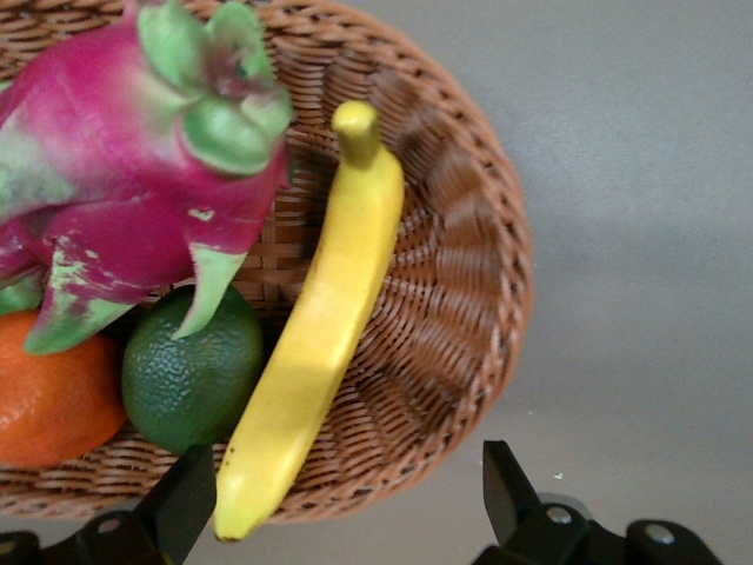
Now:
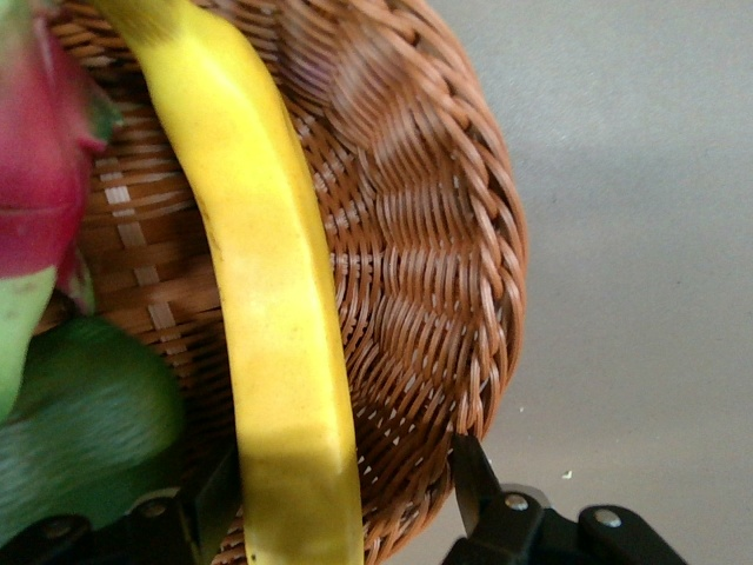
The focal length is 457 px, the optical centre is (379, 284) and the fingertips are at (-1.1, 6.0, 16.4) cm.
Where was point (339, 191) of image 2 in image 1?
[413, 237]
